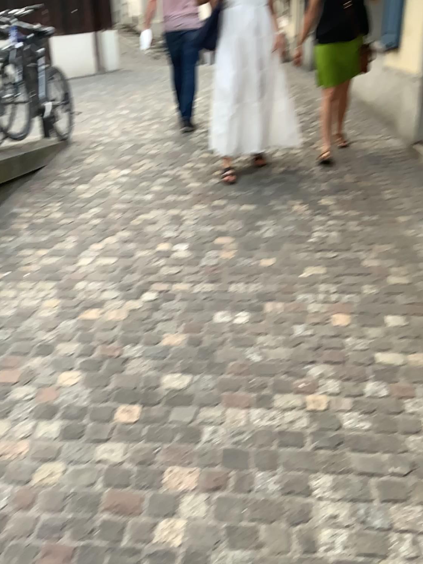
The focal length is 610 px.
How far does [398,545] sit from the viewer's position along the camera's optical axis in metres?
1.63

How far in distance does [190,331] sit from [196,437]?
0.67m

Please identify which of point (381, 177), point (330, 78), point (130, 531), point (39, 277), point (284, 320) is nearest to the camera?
point (130, 531)

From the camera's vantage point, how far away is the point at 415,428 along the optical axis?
2.04m

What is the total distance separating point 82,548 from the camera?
1631 millimetres

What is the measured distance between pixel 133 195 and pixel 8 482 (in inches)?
109

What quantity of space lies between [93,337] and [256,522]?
1192mm

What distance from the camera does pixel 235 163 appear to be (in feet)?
15.3

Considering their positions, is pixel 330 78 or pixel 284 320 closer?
pixel 284 320

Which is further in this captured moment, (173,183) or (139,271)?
(173,183)

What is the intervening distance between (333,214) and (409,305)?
119 cm

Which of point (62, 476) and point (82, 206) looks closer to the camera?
point (62, 476)

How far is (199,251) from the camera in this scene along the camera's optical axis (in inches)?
133

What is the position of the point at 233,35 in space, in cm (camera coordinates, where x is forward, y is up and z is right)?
(435, 174, 15)

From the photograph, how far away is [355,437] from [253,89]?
10.3ft

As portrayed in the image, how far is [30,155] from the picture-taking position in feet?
15.7

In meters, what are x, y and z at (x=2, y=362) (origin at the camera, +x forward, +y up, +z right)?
(2.45, -0.33, -0.85)

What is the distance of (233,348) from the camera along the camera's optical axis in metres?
2.50

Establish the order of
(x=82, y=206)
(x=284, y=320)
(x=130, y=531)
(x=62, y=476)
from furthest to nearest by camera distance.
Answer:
(x=82, y=206), (x=284, y=320), (x=62, y=476), (x=130, y=531)

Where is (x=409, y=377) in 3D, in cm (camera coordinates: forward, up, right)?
(229, -36, 74)

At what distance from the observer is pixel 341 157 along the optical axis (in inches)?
193

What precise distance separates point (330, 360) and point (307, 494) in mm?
713

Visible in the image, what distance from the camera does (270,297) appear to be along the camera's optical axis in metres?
2.88
